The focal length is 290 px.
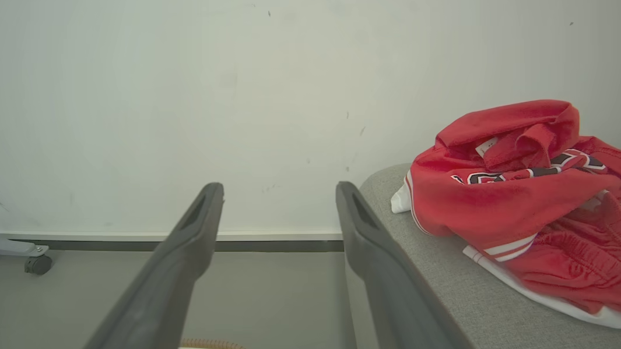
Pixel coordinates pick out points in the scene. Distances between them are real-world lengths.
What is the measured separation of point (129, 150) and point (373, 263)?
2.411 feet

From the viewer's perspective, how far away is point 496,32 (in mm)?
529

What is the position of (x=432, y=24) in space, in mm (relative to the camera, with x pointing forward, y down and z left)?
(528, -271, -220)

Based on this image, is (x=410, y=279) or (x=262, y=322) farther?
(x=262, y=322)

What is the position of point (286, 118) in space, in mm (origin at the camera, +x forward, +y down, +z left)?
(611, -120, 53)

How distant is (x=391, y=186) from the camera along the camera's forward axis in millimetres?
449

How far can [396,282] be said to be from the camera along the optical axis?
0.231ft

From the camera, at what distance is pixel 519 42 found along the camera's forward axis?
21.05 inches

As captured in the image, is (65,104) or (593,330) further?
(65,104)

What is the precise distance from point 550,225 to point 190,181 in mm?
668

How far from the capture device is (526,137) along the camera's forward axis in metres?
0.255

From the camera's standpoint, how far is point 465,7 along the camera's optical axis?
514 millimetres

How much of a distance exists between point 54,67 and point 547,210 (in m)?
0.860

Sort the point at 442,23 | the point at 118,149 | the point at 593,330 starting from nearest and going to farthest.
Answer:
the point at 593,330
the point at 442,23
the point at 118,149

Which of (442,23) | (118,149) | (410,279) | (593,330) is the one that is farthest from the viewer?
(118,149)

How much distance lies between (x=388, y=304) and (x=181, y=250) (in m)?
0.056

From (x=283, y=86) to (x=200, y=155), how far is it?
0.253 meters

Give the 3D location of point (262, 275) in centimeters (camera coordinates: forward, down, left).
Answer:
(71.4, 26.2, 12.5)

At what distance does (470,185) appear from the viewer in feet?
0.867

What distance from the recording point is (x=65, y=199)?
0.714 meters

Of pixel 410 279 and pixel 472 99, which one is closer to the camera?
pixel 410 279

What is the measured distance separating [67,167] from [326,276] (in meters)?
0.723

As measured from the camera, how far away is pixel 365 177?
66.7 centimetres
